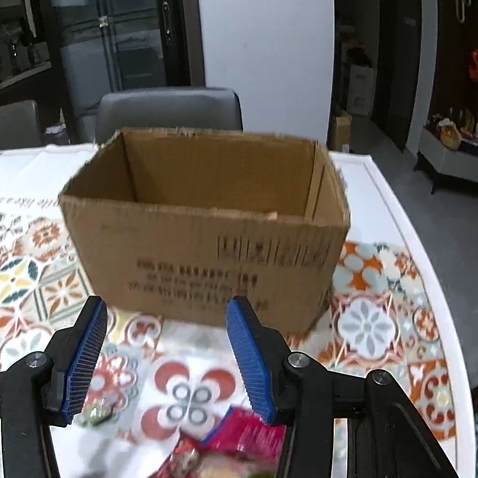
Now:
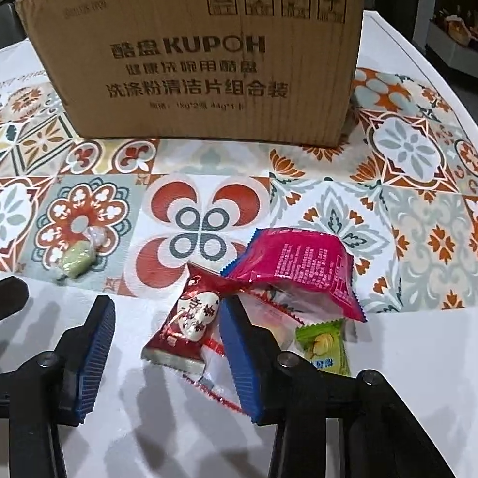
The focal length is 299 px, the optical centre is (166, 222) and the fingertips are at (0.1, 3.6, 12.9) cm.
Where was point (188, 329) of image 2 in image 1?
[176, 472]
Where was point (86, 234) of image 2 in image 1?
[103, 393]
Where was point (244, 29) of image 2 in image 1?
[242, 270]
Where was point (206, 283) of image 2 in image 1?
[191, 444]
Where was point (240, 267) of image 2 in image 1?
[215, 436]
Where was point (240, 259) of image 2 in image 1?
[216, 430]
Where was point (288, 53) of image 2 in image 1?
[273, 286]
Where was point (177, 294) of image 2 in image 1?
[170, 448]
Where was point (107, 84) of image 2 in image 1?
[129, 281]
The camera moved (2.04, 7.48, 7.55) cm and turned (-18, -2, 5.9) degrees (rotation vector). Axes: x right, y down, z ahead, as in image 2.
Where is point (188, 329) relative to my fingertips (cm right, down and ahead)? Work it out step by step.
In image 1: (176, 472)
Lens distortion: too large to triangulate
Estimated depth ≈ 14.5 cm
Right of the camera ≈ 1.1 cm
Down from the camera ≈ 5.4 cm
Offset = (right, down, depth) - fingertips = (1.1, 5.4, 14.5) - (0.1, 3.6, 12.9) = (1.0, 1.8, 1.6) cm
Would closing now pinch that exact spot? no
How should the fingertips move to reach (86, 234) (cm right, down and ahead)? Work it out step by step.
In image 1: (103, 393)
Lens distortion: too large to triangulate
Estimated depth ≈ 21.0 cm
Right of the camera = (x - centre x) × depth / focal length = (86 - 166) × 21.0 / 299 = -5.6 cm
Down from the camera = (y - centre y) × depth / focal length = (234 - 222) × 21.0 / 299 = 0.8 cm
Offset = (right, down, depth) - fingertips = (-5.6, 0.8, 21.0) - (0.1, 3.6, 12.9) = (-5.7, -2.8, 8.1) cm
Would closing now pinch that exact spot? no
